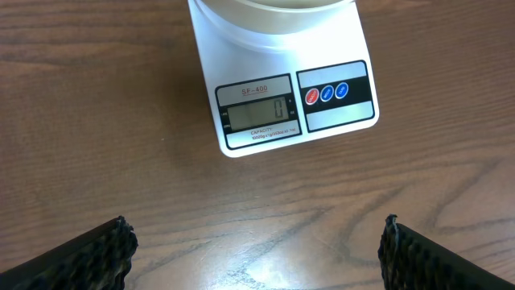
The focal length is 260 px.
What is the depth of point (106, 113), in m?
0.23
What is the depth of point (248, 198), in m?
0.24
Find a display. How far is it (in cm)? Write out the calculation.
Location: (254, 113)
Opposite edges: (229, 119), (285, 107)
Apparent span = √((285 − 229)² + (119 − 107)²) = 57 px
Real span ≈ 5.0 cm
Distance from the camera = focal length × real span ÷ apparent span = 260 × 5.0 ÷ 57 = 22.8 cm
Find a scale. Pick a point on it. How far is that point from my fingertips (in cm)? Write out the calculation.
Where the fingertips would meet: at (257, 237), depth ≈ 9.5 cm
Scale: at (290, 85), depth ≈ 23.0 cm
Ahead = object depth − fingertip depth = 23.0 − 9.5 = 13.5 cm
Right of the fingertips ≈ 2.8 cm
Down from the fingertips ≈ -8.6 cm
Straight-line distance = √(ahead² + right² + down²) = √(13.5² + 2.8² + (-8.6)²) = 16.2 cm
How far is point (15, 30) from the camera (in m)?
0.23
